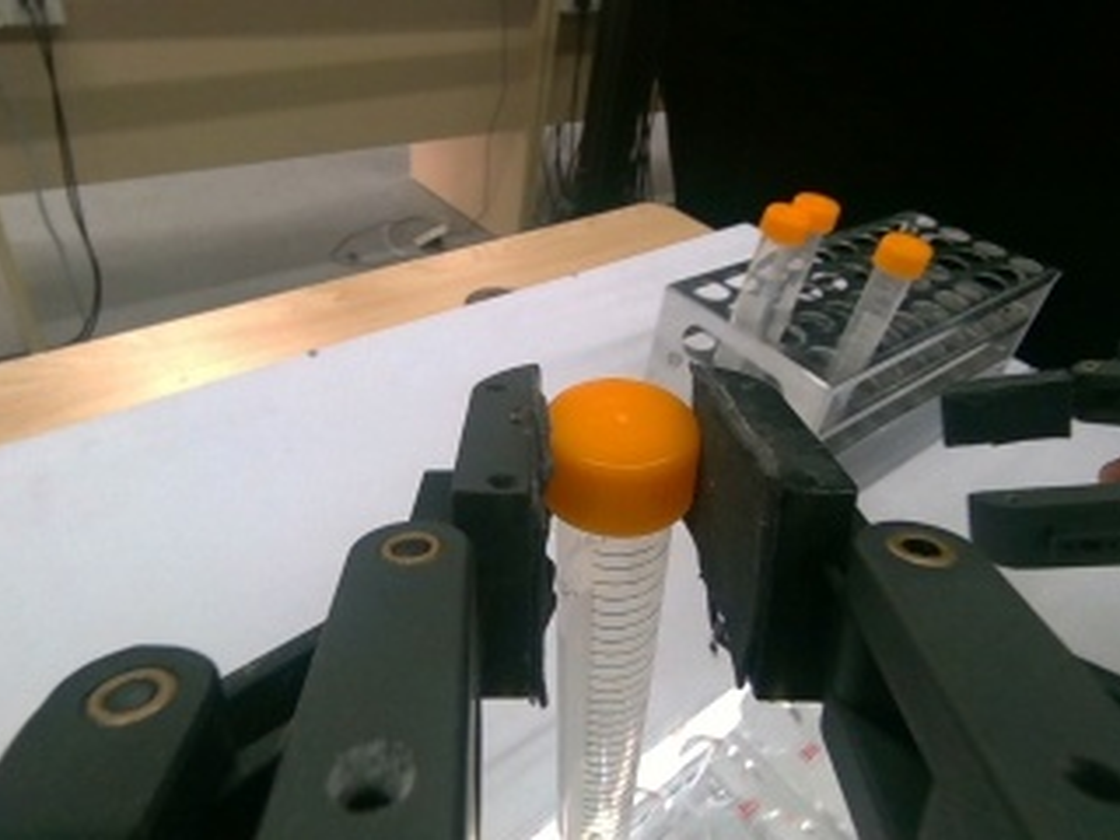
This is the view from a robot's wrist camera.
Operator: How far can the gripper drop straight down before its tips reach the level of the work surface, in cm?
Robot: 18.2 centimeters
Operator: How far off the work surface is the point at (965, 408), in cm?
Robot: 10.5 centimeters
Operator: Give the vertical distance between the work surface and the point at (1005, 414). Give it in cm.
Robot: 10.8 centimeters
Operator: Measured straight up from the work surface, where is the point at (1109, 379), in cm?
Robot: 13.1 centimeters
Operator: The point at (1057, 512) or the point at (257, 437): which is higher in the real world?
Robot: The point at (1057, 512)
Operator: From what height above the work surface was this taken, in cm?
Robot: 25.1 centimeters
